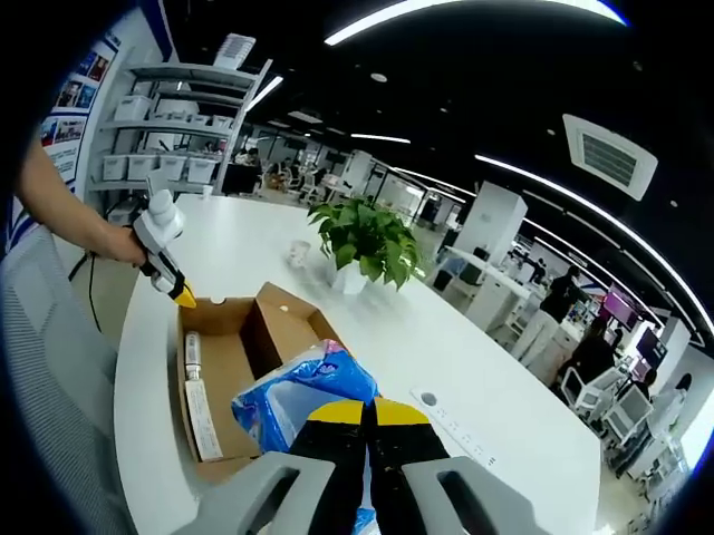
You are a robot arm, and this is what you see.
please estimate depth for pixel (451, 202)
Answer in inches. 221.0 in
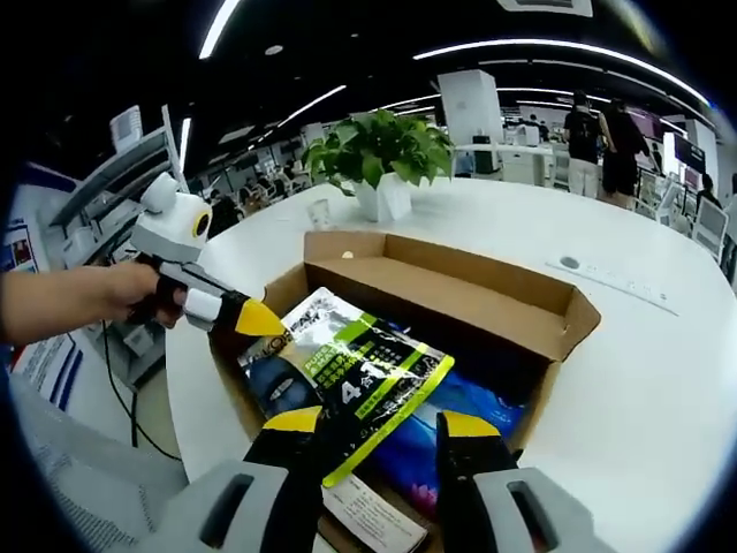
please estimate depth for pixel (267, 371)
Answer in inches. 7.4 in
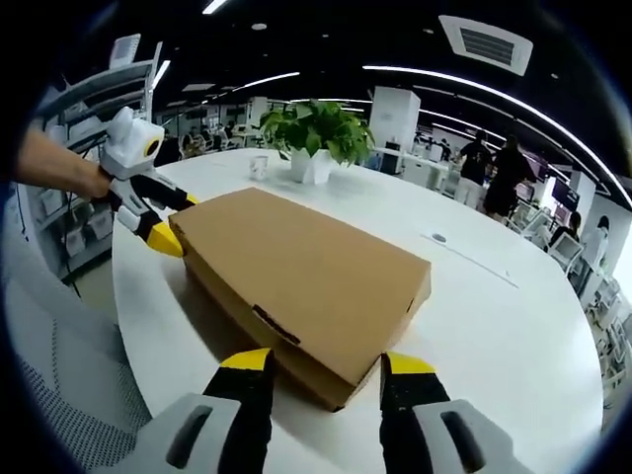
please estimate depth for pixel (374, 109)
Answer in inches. 169.4 in
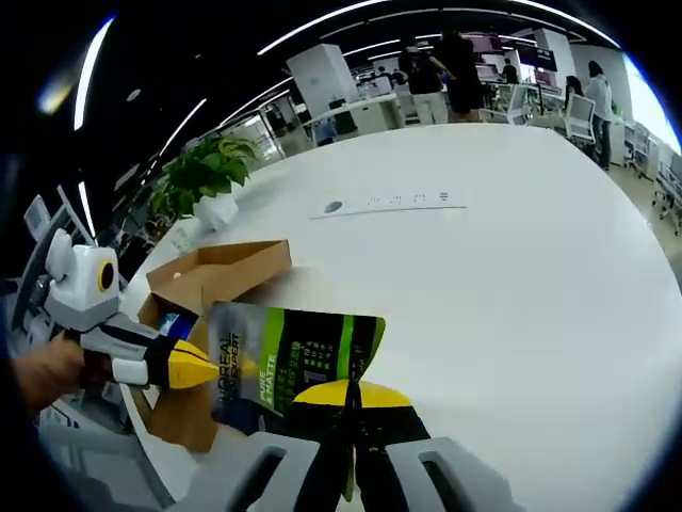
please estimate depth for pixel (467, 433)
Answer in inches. 5.0 in
